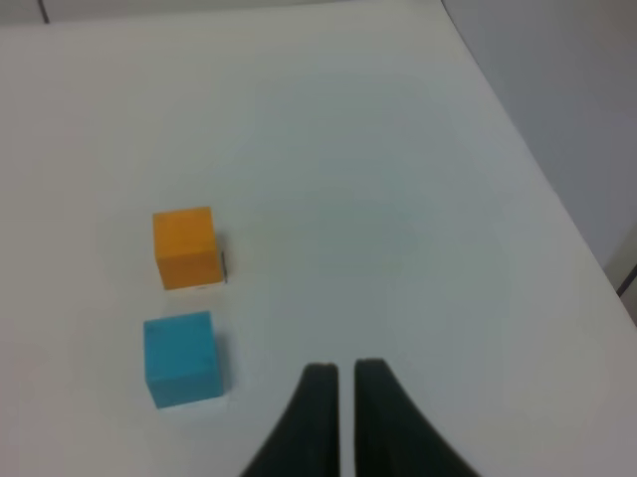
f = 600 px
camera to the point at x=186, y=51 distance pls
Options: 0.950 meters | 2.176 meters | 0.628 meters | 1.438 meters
0.628 meters

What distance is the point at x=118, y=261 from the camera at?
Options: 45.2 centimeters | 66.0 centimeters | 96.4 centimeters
45.2 centimeters

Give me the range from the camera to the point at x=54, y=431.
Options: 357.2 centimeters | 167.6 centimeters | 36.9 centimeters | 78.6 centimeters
36.9 centimeters

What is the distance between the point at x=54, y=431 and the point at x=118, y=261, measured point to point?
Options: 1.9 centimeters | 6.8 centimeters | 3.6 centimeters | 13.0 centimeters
13.0 centimeters

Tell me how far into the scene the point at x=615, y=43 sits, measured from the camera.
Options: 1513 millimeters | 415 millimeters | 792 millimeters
415 millimeters

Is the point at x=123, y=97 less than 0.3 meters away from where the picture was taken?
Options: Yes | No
No

